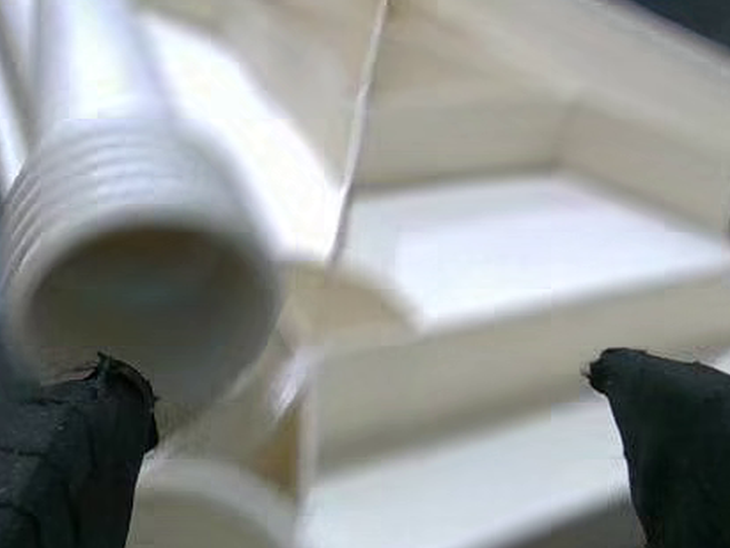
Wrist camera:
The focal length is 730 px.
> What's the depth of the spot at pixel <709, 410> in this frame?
0.080 meters.
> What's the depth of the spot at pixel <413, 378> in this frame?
0.169 meters.
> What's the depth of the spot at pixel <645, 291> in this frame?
0.194 meters.
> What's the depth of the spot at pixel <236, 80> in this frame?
0.316 meters.
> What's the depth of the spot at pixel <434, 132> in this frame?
0.264 meters.
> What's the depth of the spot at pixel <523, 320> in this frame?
0.180 meters.
